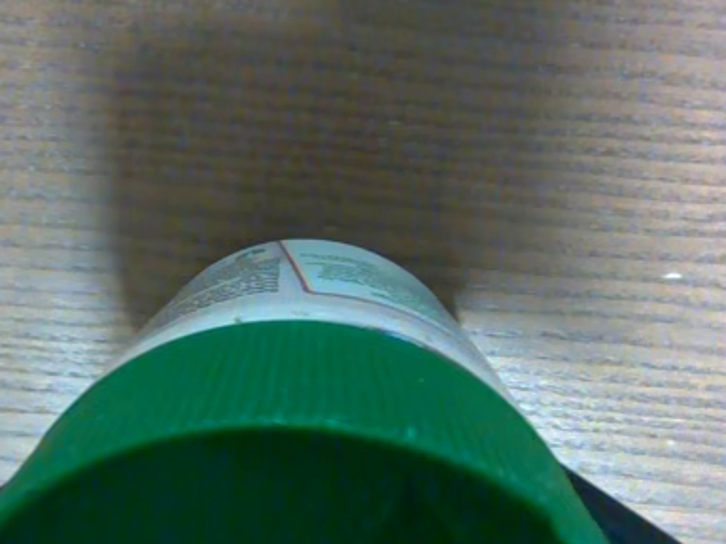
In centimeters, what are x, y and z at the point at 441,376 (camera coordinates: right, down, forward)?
(0.8, 1.2, 6.9)

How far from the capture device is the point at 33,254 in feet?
0.39

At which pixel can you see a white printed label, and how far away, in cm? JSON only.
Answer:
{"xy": [316, 284], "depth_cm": 8.7}

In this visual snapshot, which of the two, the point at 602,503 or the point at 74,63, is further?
the point at 74,63

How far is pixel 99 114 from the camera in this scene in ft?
0.38

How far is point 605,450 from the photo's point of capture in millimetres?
137

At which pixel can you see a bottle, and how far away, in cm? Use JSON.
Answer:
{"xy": [292, 407], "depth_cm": 5.5}

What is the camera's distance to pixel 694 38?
0.398 ft

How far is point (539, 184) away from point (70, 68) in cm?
9.4

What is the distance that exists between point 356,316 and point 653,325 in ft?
0.27

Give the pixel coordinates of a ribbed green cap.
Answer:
[288,501]

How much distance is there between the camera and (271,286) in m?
0.09

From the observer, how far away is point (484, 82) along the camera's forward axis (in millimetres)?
120

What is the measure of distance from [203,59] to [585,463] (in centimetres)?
11.5

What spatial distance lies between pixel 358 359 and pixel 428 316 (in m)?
0.03

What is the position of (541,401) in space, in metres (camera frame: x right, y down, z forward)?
(0.037, 0.027, 0.134)

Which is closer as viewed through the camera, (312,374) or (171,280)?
(312,374)

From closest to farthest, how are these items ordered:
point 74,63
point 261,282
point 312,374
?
point 312,374
point 261,282
point 74,63

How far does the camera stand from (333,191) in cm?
12.1

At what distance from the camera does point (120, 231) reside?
0.392 ft
